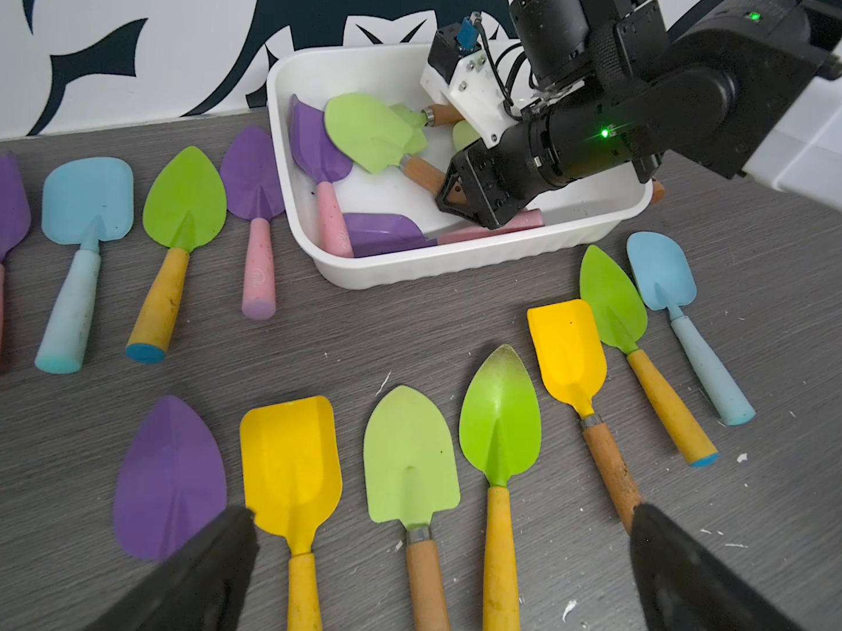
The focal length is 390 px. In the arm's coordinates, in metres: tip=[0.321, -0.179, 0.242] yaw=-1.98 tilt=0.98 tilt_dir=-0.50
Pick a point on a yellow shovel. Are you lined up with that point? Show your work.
Yellow shovel: at (567, 349)
Where the gripper would land if lowered vertically: (391, 536)
Gap right in the picture ≈ 0.157 m
Gap up in the picture ≈ 0.146 m
Picture right, in the arm's axes = (cos(yaw), sin(yaw)) = (cos(-1.98), sin(-1.98)) = (-0.398, -0.917)
Picture up, in the arm's axes = (-sin(yaw), cos(yaw)) = (0.917, -0.398)
Move = gap right × picture right + gap up × picture up = 0.157 × (-0.398, -0.917) + 0.146 × (0.917, -0.398) = (0.071, -0.202) m
Target = tip + move = (0.321, -0.179) + (0.071, -0.202) = (0.392, -0.381) m
Distance to move = √(0.071² + (-0.202)²) = 0.214 m
Lined up (within 0.02 m)? 0.214 ≥ 0.02, so no
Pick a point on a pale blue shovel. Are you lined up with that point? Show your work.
Pale blue shovel: at (661, 271)
Where the gripper would land if lowered vertically: (391, 536)
Gap right in the picture ≈ 0.283 m
Gap up in the picture ≈ 0.242 m
Picture right, in the arm's axes = (cos(yaw), sin(yaw)) = (cos(-1.98), sin(-1.98)) = (-0.398, -0.917)
Picture up, in the arm's axes = (-sin(yaw), cos(yaw)) = (0.917, -0.398)
Move = gap right × picture right + gap up × picture up = 0.283 × (-0.398, -0.917) + 0.242 × (0.917, -0.398) = (0.109, -0.356) m
Target = tip + move = (0.321, -0.179) + (0.109, -0.356) = (0.430, -0.535) m
Distance to move = √(0.109² + (-0.356)²) = 0.372 m
Lined up (within 0.02 m)? 0.372 ≥ 0.02, so no
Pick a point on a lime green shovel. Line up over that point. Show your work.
Lime green shovel: at (611, 300)
Where the gripper would land if lowered vertically: (391, 536)
Gap right in the picture ≈ 0.217 m
Gap up in the picture ≈ 0.203 m
Picture right, in the arm's axes = (cos(yaw), sin(yaw)) = (cos(-1.98), sin(-1.98)) = (-0.398, -0.917)
Picture up, in the arm's axes = (-sin(yaw), cos(yaw)) = (0.917, -0.398)
Move = gap right × picture right + gap up × picture up = 0.217 × (-0.398, -0.917) + 0.203 × (0.917, -0.398) = (0.100, -0.280) m
Target = tip + move = (0.321, -0.179) + (0.100, -0.280) = (0.421, -0.459) m
Distance to move = √(0.100² + (-0.280)²) = 0.297 m
Lined up to begin with (within 0.02 m)? 0.297 ≥ 0.02, so no
